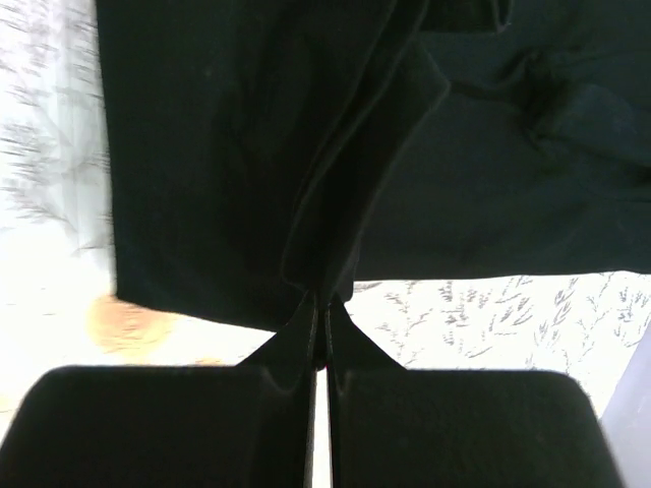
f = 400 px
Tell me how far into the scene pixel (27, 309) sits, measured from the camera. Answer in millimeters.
195 millimeters.
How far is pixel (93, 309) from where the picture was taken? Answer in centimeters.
20.6 centimeters.
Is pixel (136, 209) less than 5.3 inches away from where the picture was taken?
No.
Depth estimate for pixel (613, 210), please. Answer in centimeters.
30.3 centimeters.
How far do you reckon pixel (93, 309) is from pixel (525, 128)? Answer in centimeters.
26.9 centimeters.
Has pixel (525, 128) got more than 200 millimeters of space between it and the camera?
Yes.
